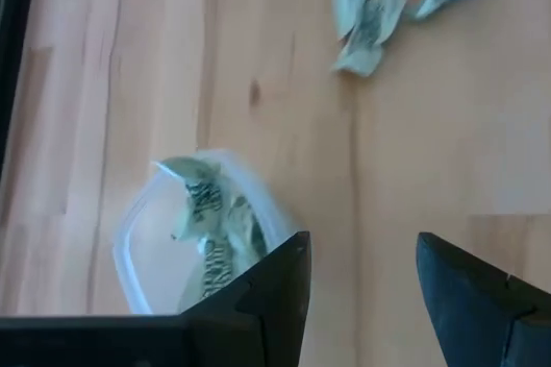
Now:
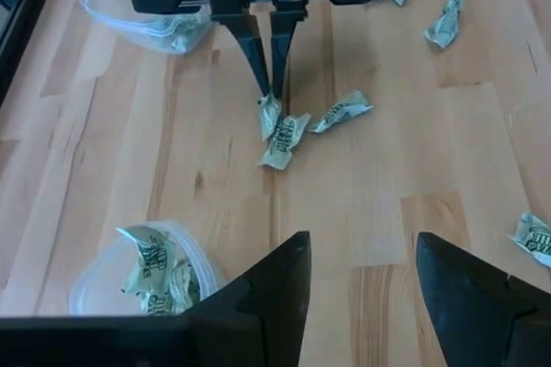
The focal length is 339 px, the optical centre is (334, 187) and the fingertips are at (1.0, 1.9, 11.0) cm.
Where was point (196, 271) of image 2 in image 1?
[257, 214]
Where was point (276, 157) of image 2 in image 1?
[358, 58]
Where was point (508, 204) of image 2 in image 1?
out of view
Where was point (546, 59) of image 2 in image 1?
out of view
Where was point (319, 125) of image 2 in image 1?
[423, 5]
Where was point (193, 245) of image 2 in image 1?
[252, 181]
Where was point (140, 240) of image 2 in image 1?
[184, 176]
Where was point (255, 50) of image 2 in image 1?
out of view
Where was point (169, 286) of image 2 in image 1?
[227, 231]
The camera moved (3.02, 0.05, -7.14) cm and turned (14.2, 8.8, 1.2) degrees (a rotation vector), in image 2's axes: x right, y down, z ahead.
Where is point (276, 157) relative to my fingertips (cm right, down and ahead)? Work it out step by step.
Match in image 1: (358, 58)
Lens distortion: small
Without the rotation = (358, 58) rotated by (-14.2, -8.8, -1.2) degrees = (304, 148)
Shift in x = 304 - 276 = 28 px
Pixels from centre = 304 - 334 = -30 px
Depth = (focal length * move right - pixels from centre * move ahead) / shift = (339 * 3.02 - (-30) * (-7.14)) / 28 = (1023.78 - 214.2) / 28 = 809.58 / 28 = 28.9 cm
Right of the camera = (x - centre x) * depth / focal length = (276 - 334) * 28.9 / 339 = -4.9 cm
Down from the camera = (y - centre y) * depth / focal length = (157 - 187) * 28.9 / 339 = -2.6 cm
Offset = (right, down, depth) - fingertips = (-4.9, -2.6, 28.9) - (1.0, 1.9, 11.0) = (-5.9, -4.5, 17.9) cm
Between the fingers? no
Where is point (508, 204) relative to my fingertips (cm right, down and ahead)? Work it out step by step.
Match in image 1: out of view, so can't triangulate
Depth ~ 23.5 cm
Right of the camera = (x - centre x) * depth / focal length = (508 - 334) * 23.5 / 339 = 12.1 cm
Down from the camera = (y - centre y) * depth / focal length = (204 - 187) * 23.5 / 339 = 1.2 cm
Offset = (right, down, depth) - fingertips = (12.1, 1.2, 23.5) - (1.0, 1.9, 11.0) = (11.1, -0.7, 12.5) cm
Between the fingers? no
